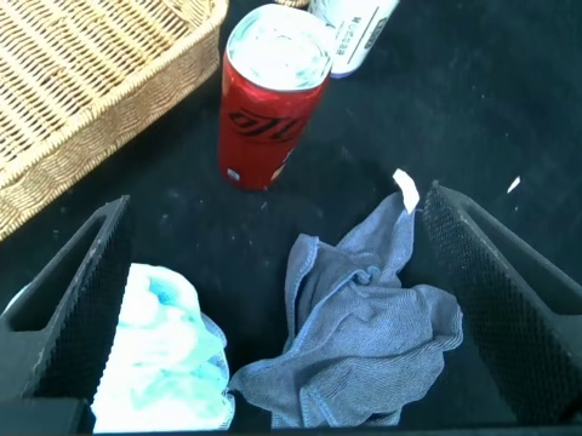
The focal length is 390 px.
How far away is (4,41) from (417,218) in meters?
0.38

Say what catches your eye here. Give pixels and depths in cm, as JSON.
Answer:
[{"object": "pouf", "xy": [163, 362], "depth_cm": 19.3}, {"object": "grey cloth", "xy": [365, 327], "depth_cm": 27.0}]

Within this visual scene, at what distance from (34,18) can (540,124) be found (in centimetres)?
48.1

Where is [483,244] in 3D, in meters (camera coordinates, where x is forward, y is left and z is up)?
(0.096, -0.044, -0.006)

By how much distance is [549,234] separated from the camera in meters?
0.38

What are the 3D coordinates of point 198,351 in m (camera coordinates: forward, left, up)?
(0.203, 0.049, -0.071)

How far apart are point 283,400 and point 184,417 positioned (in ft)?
0.35

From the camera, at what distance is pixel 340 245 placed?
32.6 cm

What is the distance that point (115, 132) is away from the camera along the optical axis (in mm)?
283

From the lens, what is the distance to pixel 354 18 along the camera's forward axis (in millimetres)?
301

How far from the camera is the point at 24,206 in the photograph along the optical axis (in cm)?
26.1

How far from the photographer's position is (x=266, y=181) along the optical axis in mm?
310

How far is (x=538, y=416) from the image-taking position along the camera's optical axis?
0.264ft

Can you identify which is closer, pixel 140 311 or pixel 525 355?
pixel 525 355

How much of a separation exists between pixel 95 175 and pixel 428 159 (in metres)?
0.29

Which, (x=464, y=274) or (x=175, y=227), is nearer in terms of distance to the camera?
(x=464, y=274)

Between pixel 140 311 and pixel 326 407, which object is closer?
pixel 140 311

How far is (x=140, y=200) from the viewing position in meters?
0.30
